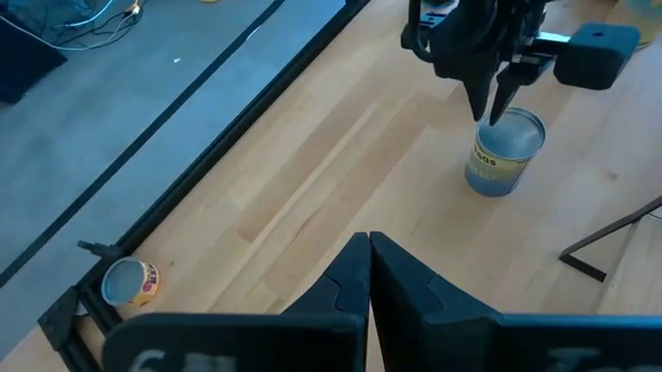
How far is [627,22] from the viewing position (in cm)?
46.3

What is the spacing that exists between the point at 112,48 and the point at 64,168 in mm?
928

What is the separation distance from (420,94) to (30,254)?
203.7 centimetres

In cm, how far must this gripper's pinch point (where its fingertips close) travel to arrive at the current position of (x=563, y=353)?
7.5

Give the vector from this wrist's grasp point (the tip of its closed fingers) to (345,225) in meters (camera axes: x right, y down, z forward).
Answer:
(0.007, 0.030, 0.345)

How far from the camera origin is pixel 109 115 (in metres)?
1.948

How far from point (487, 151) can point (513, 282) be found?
15.7 cm

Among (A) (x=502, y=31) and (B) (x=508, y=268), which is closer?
(A) (x=502, y=31)

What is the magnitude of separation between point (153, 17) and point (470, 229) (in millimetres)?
2649

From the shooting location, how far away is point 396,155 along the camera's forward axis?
0.482 meters

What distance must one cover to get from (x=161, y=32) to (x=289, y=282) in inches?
92.86

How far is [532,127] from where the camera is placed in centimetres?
35.9

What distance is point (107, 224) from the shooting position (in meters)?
1.611

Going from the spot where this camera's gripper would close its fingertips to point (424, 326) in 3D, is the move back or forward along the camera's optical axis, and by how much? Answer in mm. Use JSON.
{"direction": "back", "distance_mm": 53}

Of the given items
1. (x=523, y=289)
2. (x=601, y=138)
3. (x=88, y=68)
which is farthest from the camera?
(x=88, y=68)

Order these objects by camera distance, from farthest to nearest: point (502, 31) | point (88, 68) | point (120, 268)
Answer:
point (88, 68) > point (120, 268) > point (502, 31)

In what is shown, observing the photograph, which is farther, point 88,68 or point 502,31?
point 88,68

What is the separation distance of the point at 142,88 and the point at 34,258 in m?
1.064

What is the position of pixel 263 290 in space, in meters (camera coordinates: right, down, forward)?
(-0.093, 0.134, 0.441)

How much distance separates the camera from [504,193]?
1.378 ft

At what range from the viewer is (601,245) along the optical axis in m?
0.380

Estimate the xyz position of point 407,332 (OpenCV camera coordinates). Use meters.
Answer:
(0.014, 0.028, 0.065)

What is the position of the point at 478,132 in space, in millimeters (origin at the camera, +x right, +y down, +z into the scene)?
(158, -62, 363)

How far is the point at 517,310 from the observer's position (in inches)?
14.62

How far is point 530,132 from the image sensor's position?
357 millimetres

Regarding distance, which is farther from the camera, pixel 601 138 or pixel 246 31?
pixel 246 31

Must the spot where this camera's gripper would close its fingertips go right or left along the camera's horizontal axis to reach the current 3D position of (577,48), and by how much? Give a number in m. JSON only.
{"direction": "right", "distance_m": 0.169}
